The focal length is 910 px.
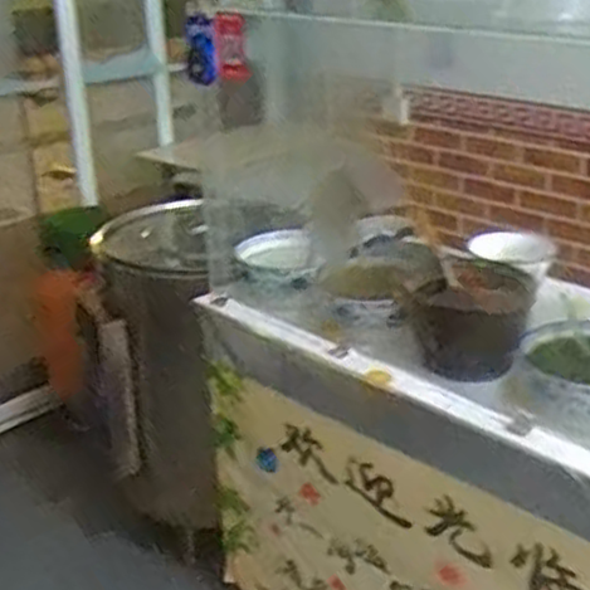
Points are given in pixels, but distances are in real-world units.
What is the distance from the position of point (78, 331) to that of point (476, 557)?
1361mm

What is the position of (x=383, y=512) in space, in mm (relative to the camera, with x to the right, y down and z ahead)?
(156, 384, 1605)

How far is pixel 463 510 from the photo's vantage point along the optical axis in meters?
1.467

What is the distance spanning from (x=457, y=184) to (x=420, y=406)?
1.402m

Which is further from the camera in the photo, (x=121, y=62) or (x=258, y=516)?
(x=121, y=62)

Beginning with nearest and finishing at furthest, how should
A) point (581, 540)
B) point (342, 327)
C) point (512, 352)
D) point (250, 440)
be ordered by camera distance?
point (581, 540) < point (512, 352) < point (342, 327) < point (250, 440)

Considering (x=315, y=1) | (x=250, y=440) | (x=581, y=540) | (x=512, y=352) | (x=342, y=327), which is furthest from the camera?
(x=315, y=1)

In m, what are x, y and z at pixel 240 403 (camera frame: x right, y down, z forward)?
(-0.106, 0.214, 1.818)

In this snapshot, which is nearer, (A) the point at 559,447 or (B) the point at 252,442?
(A) the point at 559,447

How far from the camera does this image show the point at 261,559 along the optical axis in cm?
197.1

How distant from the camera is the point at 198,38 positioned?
1542mm

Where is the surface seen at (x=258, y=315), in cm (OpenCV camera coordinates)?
(-7.0, 3.9, 176.3)

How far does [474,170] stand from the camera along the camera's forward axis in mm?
2684

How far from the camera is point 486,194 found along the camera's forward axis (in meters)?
2.735

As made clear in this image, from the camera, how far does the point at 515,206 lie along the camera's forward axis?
267.2cm

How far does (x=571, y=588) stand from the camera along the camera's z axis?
1338 millimetres

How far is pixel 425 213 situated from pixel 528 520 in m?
1.538

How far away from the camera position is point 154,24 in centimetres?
265.1

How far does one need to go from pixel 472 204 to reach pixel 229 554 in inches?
51.55

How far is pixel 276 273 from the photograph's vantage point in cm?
176.6

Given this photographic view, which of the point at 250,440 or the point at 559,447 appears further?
the point at 250,440

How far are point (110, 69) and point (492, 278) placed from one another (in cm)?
157.5

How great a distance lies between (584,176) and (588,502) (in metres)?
1.406
